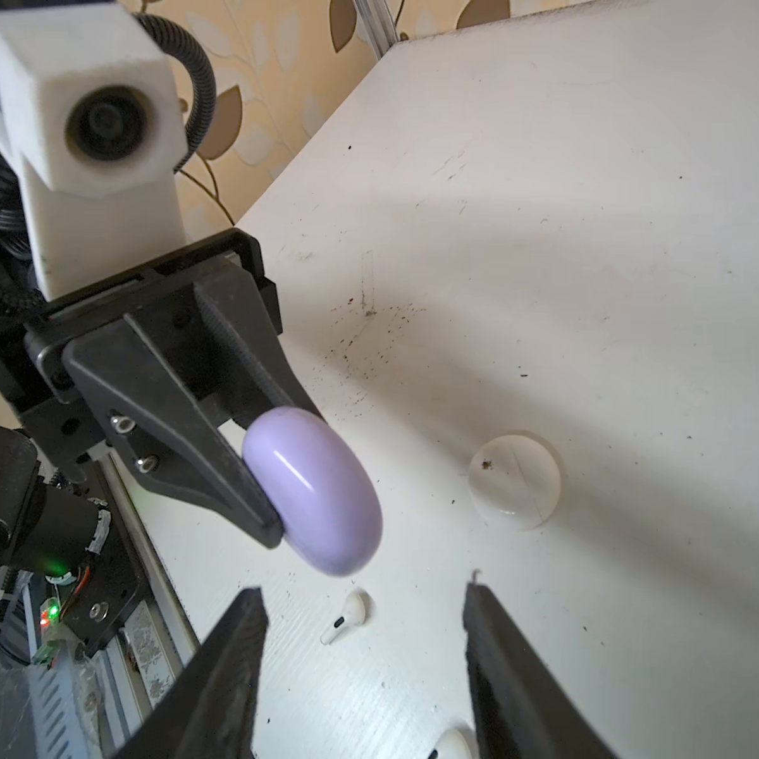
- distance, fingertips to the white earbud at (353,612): 176 millimeters
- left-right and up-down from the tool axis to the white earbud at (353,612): 3 millimeters to the left, 143 millimeters down
